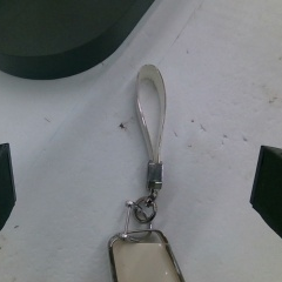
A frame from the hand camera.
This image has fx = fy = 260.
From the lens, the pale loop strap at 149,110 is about 197 mm away.
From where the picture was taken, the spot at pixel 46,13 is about 223 mm away.
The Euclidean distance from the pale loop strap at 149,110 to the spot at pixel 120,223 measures 85 mm.
